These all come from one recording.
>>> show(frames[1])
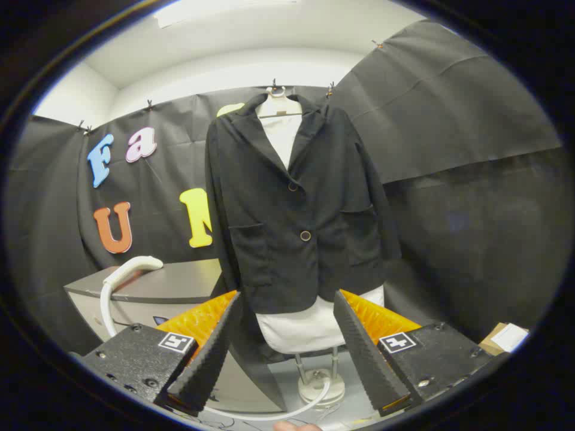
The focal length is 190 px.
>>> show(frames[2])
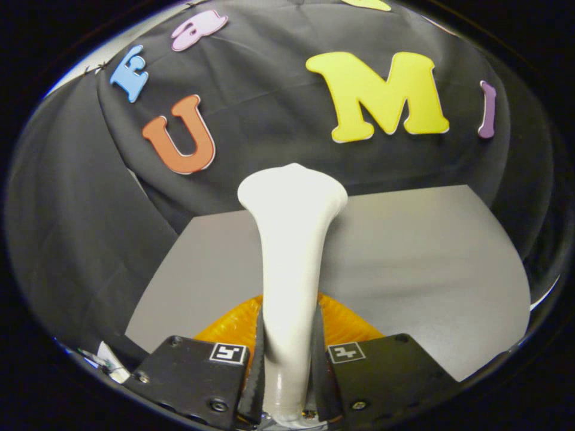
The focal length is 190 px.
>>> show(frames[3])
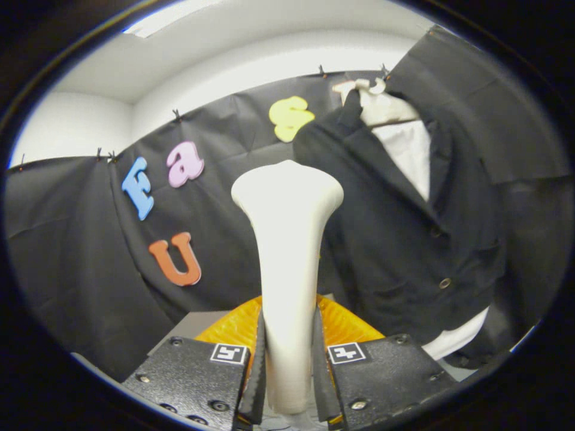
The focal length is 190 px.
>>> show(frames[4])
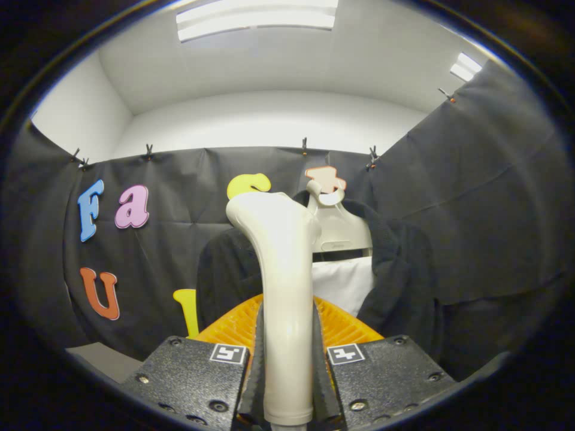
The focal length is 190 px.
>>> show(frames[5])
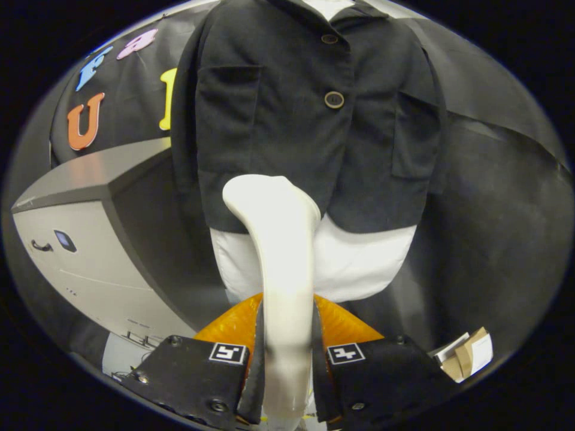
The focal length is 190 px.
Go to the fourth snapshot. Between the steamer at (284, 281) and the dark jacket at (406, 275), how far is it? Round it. about 8 in
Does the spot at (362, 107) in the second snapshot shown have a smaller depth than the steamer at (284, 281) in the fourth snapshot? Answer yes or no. no
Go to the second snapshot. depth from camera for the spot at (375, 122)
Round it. about 16 in
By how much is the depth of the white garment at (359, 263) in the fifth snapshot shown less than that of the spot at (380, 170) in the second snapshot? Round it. 8 in
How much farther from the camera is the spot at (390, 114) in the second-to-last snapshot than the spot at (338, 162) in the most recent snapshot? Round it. 69 in
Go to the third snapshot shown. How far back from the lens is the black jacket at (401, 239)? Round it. about 11 in
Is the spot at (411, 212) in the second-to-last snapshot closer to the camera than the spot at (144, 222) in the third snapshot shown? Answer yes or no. yes
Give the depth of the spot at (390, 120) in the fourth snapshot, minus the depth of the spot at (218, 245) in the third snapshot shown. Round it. 45 in
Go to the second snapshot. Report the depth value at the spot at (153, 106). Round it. about 15 in
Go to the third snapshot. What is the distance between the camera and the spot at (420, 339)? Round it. about 10 in
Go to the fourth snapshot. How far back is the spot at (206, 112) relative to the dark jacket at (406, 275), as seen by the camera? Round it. about 57 in
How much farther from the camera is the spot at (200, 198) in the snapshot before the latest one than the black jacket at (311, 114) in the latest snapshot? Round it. 21 in
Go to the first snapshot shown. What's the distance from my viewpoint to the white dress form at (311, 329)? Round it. about 16 in
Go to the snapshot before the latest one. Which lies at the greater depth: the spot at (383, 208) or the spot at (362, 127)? the spot at (362, 127)
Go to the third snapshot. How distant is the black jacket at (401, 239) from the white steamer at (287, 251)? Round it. about 10 in
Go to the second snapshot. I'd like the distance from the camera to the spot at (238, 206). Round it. about 25 in
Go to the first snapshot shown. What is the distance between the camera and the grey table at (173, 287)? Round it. about 14 in
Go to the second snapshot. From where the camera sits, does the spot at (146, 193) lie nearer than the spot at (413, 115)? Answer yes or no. no
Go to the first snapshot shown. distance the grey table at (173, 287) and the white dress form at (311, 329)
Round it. about 14 in
